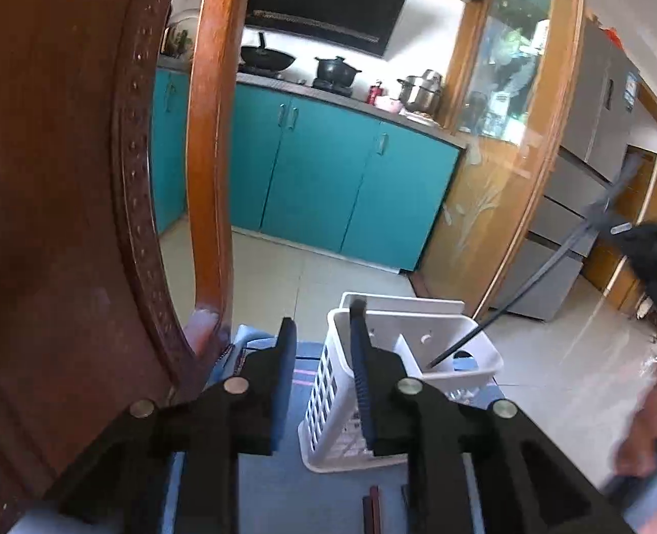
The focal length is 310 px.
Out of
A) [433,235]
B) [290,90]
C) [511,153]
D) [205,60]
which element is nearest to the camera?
[205,60]

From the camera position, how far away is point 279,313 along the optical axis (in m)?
1.154

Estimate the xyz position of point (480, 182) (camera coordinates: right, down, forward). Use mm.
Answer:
(646, -350, 1181)

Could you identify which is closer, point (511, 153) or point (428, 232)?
point (511, 153)

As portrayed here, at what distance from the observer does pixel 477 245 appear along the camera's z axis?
1118 mm

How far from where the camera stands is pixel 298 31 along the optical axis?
4.642 feet

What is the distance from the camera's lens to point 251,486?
23.6cm

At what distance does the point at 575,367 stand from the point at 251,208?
6.697ft

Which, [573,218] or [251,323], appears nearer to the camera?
[251,323]

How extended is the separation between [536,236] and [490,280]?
2.392 feet

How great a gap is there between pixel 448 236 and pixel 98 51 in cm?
146.0

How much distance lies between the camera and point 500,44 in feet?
3.566

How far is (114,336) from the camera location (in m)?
0.138

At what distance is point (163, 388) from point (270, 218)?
1385 mm

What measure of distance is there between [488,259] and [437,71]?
129.4 cm

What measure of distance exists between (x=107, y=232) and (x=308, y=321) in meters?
1.061

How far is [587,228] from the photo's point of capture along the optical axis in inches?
6.40

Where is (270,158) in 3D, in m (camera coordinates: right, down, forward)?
(-0.268, -0.503, 1.381)

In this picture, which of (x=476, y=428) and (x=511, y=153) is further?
(x=511, y=153)

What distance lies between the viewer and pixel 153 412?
0.068 metres

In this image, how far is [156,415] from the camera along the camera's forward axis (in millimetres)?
67

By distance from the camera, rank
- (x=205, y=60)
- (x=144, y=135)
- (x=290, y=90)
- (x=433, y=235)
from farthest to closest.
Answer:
1. (x=433, y=235)
2. (x=290, y=90)
3. (x=205, y=60)
4. (x=144, y=135)

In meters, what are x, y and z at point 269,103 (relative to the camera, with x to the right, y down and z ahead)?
(-0.265, -0.731, 1.258)
